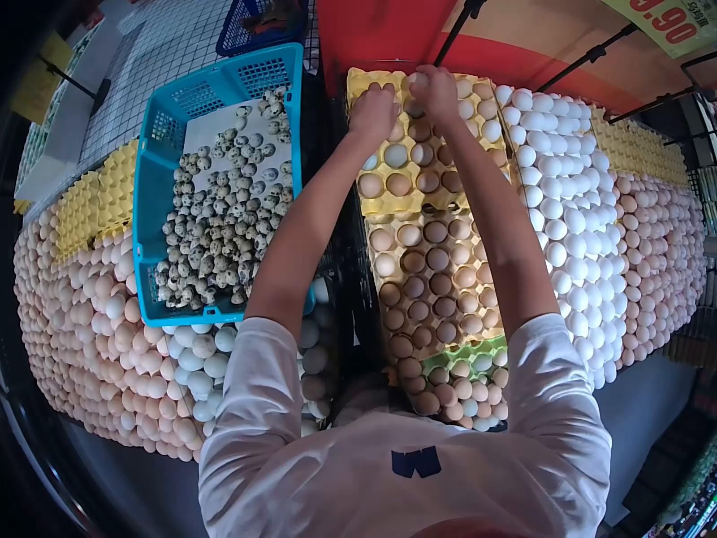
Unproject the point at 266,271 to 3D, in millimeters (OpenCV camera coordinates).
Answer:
(-99, 3, 285)

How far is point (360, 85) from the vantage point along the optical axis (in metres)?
0.42

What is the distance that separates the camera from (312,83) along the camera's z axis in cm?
46.5

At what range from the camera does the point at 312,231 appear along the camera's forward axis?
12.22 inches

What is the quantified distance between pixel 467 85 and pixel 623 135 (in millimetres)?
598

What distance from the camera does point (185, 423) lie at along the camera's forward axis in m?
0.45

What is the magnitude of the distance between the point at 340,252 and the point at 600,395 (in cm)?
76.7

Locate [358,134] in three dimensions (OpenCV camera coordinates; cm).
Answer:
(-0.4, -18.4, 34.6)

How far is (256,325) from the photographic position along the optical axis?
25.5 cm

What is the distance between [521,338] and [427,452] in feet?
0.53

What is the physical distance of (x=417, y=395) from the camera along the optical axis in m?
0.47

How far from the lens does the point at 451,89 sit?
33.3 centimetres

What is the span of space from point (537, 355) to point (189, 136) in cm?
73.3

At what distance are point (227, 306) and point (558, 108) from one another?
0.75 metres

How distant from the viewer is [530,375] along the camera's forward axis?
0.677 ft

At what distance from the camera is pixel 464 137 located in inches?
12.52

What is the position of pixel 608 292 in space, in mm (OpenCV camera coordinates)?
(508, 47, 388)
